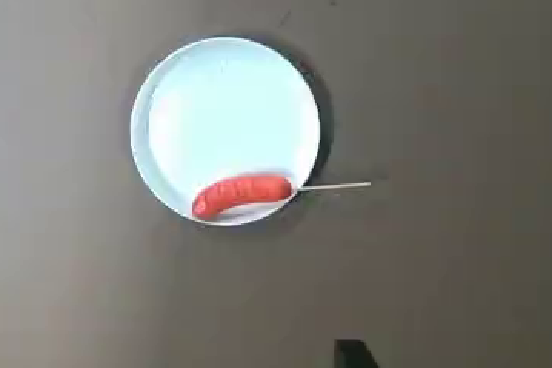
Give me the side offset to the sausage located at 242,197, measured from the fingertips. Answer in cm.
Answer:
5.3 cm right, roughly.
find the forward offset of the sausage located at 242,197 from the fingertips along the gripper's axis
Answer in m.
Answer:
I'd say 0.417 m.
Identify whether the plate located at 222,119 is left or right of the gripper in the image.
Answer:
Confirmed: right.
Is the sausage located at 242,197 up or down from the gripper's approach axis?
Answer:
Move down.
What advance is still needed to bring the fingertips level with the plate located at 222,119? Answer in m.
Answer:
Approx. 0.442 m.
